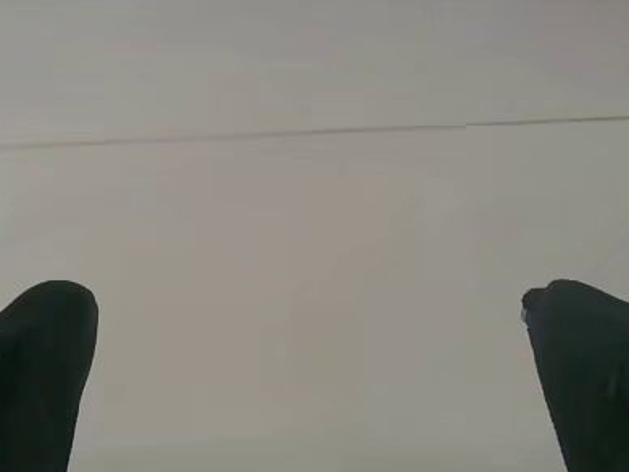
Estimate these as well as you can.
- distance camera the spot at pixel <86, 361>
Answer in meters.
- approx. 0.091 m
- Quick one: depth of the spot at pixel <560, 411>? Answer in meters.
- approx. 0.088 m
- For this photo, is the spot at pixel <562, 300> or the spot at pixel <33, 369> closer to the camera?
- the spot at pixel <33, 369>
- Distance from the spot at pixel <554, 397> to the spot at pixel <10, 418>? Answer in meters.
- approx. 0.070 m
